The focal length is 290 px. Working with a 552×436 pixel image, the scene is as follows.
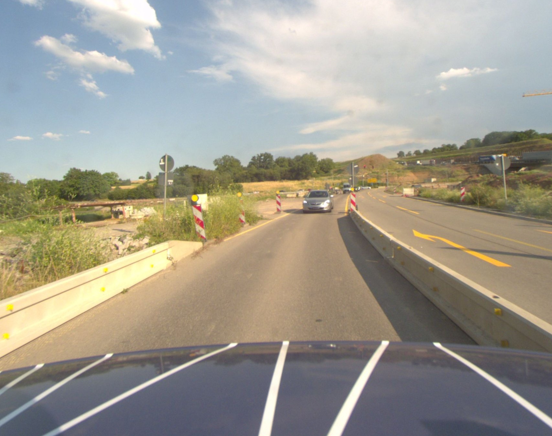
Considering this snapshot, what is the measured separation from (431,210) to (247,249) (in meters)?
14.9

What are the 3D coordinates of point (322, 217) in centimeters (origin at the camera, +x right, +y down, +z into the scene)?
(263, -5, 1660)

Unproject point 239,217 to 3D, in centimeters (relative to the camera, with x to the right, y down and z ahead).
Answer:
(-156, -3, 1257)

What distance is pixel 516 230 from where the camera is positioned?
10395 millimetres

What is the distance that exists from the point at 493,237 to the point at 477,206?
11502mm

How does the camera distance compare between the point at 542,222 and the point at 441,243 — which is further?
the point at 542,222

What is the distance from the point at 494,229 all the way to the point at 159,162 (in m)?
12.4

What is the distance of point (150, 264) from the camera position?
18.6 feet

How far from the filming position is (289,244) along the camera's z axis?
30.0 ft

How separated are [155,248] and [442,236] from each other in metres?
8.72

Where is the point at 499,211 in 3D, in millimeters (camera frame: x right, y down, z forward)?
(12099, -362, 15516)

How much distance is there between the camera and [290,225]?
13.7 metres

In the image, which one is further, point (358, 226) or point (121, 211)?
point (121, 211)

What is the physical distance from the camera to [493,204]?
17.4 meters

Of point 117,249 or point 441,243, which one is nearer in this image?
point 117,249

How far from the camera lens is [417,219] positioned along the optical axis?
14.6 m

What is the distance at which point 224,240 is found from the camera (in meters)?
10.0

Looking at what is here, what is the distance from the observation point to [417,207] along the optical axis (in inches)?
831

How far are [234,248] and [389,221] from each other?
833cm

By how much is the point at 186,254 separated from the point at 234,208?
173 inches

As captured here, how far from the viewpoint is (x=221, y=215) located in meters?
10.2

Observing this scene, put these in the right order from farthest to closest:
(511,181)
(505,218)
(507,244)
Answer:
(511,181) → (505,218) → (507,244)

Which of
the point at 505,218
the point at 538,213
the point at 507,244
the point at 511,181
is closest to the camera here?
the point at 507,244
